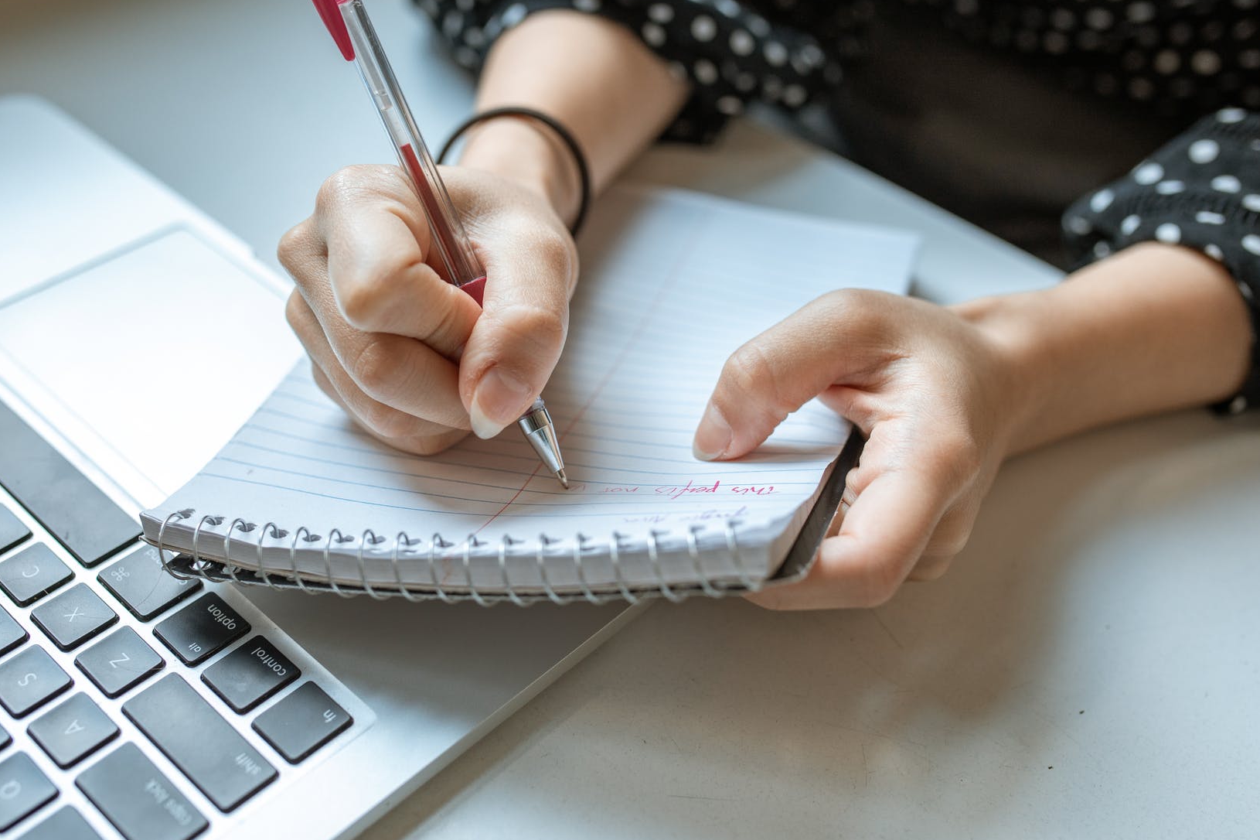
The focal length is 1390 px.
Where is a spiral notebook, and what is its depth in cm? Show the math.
Pixel: (601, 425)
Opposite edges: (177, 570), (904, 291)
Size in the image = sqrt((904 - 177)^2 + (570 - 291)^2) = 779 px
True size ≈ 19.9 cm
Depth = focal length * true size / size in the image = 1390 * 19.9 / 779 = 35.5 cm
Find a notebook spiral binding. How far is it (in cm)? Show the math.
Pixel: (431, 557)
Opposite edges: (157, 553), (758, 583)
Size in the image = sqrt((758 - 157)^2 + (583 - 553)^2) = 602 px
True size ≈ 13.9 cm
Depth = focal length * true size / size in the image = 1390 * 13.9 / 602 = 32.1 cm
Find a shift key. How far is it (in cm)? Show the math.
Pixel: (200, 742)
Opposite edges: (142, 692), (256, 791)
Size in the image = sqrt((256 - 142)^2 + (791 - 692)^2) = 151 px
True size ≈ 3.4 cm
Depth = focal length * true size / size in the image = 1390 * 3.4 / 151 = 31.3 cm
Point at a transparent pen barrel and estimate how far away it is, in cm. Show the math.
Pixel: (410, 147)
Opposite edges: (345, 1), (468, 281)
Size in the image = sqrt((468 - 345)^2 + (281 - 1)^2) = 306 px
True size ≈ 7.8 cm
Depth = focal length * true size / size in the image = 1390 * 7.8 / 306 = 35.4 cm
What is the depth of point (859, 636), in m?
0.358
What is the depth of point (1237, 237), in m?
0.421
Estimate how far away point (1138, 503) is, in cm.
39.4
